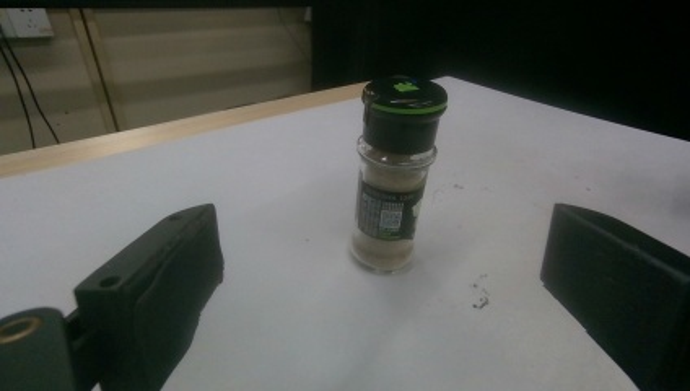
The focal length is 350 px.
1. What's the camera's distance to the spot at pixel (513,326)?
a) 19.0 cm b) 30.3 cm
a) 19.0 cm
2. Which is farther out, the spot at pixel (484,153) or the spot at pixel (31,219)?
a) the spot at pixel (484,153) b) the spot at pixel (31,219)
a) the spot at pixel (484,153)
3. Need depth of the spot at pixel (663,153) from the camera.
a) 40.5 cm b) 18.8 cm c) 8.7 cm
a) 40.5 cm
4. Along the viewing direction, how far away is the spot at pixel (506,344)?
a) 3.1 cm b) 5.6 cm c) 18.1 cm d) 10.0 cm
c) 18.1 cm
